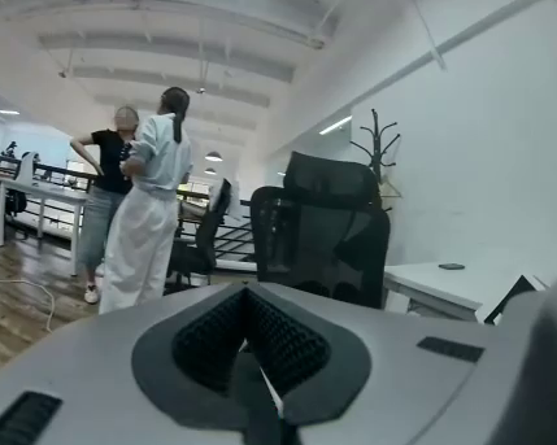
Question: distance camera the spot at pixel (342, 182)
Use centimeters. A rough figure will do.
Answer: 69 cm

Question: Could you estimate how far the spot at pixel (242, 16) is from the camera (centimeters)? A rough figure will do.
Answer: 164 cm

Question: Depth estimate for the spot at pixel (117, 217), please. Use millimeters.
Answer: 810 mm

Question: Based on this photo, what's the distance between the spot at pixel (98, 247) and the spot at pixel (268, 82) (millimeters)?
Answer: 4122 mm

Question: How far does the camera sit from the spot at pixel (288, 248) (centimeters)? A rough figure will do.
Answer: 61 cm

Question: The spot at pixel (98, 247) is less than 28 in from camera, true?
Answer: No

